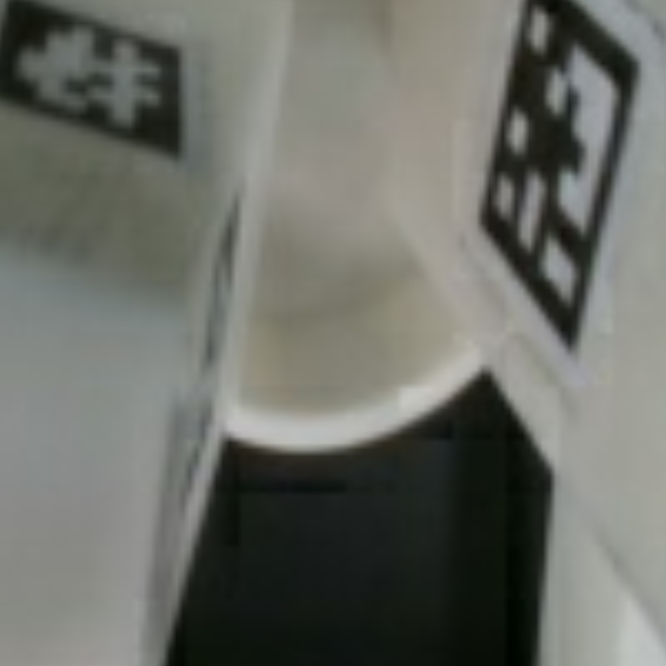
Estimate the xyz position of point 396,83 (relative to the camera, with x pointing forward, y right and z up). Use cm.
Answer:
(16.4, 1.0, 2.2)

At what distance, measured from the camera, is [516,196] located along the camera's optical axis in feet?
0.444

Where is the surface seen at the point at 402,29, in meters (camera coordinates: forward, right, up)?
(0.169, 0.011, 0.027)

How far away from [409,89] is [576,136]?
37mm

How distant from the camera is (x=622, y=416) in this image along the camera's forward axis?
0.119m

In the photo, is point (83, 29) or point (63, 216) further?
point (83, 29)

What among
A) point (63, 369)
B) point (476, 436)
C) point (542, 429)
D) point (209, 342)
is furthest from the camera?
point (476, 436)

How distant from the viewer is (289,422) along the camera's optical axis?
168 mm

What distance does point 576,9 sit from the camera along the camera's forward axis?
0.126 metres

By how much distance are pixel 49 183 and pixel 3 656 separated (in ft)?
0.079

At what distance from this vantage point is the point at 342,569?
211 mm

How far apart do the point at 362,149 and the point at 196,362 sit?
8.9 cm

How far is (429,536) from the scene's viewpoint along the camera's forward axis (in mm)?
213

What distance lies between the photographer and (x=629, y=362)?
0.118 metres

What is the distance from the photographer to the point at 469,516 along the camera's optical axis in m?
0.214

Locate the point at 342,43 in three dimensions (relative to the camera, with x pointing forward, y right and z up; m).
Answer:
(0.177, 0.002, 0.027)

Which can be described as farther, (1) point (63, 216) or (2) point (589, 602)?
(2) point (589, 602)

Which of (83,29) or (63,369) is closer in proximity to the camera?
(63,369)

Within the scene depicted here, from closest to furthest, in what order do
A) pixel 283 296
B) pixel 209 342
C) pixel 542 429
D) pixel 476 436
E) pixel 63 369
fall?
pixel 63 369 → pixel 209 342 → pixel 542 429 → pixel 283 296 → pixel 476 436

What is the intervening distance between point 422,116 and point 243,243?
3.5 centimetres

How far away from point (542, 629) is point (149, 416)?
0.485 feet

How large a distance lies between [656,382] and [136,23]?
0.201 feet

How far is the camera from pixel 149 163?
0.101 m
